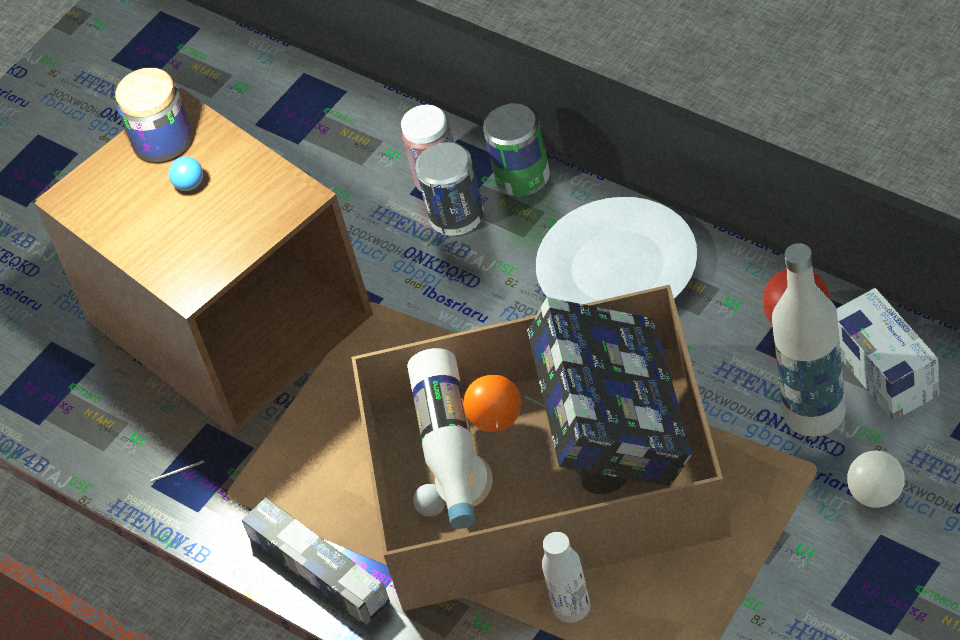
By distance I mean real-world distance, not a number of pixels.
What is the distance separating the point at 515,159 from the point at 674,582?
655 mm

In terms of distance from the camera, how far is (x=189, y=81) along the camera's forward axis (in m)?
3.68

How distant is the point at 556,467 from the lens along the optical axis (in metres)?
3.15

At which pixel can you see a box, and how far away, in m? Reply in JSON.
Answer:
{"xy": [316, 561], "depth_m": 3.078}

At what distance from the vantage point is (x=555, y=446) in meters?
2.99

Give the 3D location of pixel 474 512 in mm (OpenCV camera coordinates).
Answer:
(-7, 234, 3131)

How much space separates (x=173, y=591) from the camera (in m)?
4.11

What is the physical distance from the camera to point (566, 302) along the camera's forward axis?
3.09 metres

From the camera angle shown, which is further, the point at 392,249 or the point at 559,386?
the point at 392,249

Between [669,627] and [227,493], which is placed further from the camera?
[227,493]

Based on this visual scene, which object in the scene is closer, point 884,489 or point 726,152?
point 884,489

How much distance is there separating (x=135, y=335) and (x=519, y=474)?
0.54 metres

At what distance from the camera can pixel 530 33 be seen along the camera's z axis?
15.617ft

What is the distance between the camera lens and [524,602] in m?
3.04

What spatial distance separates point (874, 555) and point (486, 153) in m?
0.84

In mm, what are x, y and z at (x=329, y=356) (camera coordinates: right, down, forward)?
(-194, 47, 3324)

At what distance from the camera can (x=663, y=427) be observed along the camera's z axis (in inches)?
118.22

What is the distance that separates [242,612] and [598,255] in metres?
1.04
